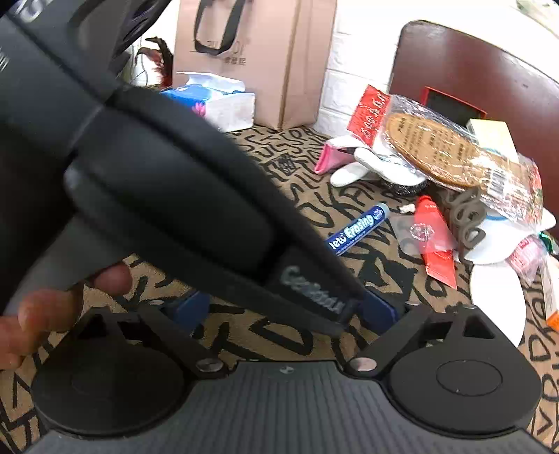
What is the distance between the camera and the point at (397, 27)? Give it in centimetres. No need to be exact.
Estimated at 30 centimetres.
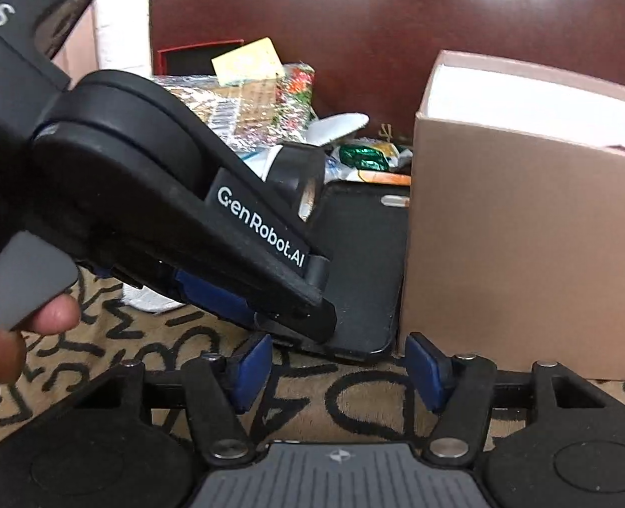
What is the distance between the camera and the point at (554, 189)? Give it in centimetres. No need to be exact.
Estimated at 10 centimetres.
